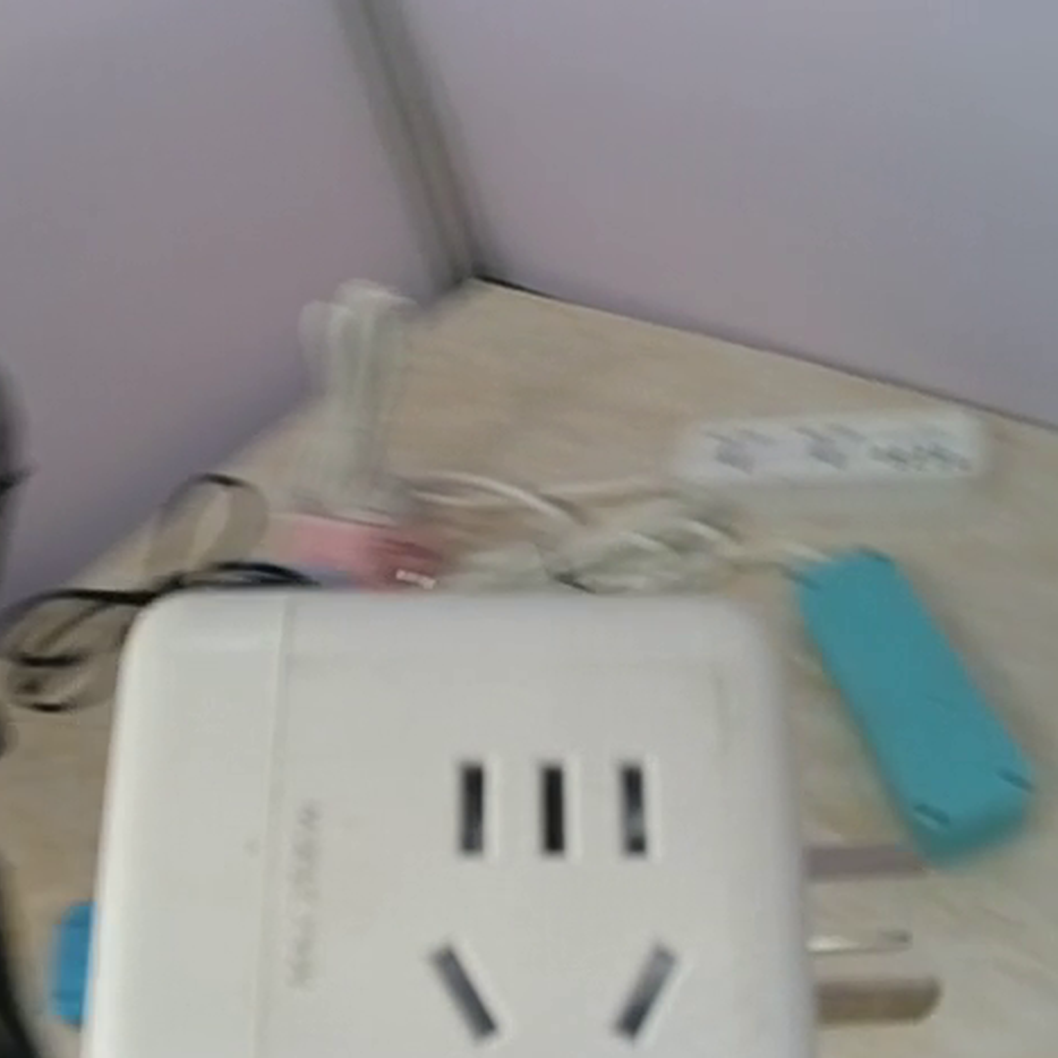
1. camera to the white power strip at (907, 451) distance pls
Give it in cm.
around 57.1 cm
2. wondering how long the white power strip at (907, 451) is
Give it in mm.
around 164 mm
